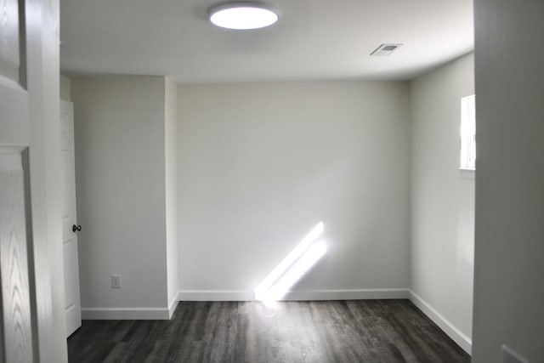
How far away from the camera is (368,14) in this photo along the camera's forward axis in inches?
81.4

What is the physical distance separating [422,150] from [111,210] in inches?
125

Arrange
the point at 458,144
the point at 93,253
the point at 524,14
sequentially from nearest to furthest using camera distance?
1. the point at 524,14
2. the point at 458,144
3. the point at 93,253

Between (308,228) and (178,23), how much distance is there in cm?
263

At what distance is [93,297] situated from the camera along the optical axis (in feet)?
12.2

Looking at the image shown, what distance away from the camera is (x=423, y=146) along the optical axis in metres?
3.78

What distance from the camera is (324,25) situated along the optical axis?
2.23 metres

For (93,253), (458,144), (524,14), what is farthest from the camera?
(93,253)

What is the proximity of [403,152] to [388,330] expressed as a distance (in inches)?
72.8

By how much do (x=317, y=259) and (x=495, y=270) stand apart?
326 centimetres

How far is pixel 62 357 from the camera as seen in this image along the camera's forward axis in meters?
1.04

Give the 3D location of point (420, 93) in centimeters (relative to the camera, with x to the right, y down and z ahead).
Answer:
(151, -89, 381)

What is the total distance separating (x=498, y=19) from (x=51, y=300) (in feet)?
4.32

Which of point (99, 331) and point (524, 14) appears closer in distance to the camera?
point (524, 14)

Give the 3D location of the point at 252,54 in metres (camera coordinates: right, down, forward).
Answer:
(-0.15, -0.98, 2.89)

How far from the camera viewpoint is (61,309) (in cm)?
107

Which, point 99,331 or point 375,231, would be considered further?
point 375,231

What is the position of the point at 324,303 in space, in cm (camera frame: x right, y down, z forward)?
(57, 133, 409)

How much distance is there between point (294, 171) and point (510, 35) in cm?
326

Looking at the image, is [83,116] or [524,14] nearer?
[524,14]

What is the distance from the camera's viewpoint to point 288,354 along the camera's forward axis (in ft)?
9.82

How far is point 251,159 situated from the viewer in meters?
4.10

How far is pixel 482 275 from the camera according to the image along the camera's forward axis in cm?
102
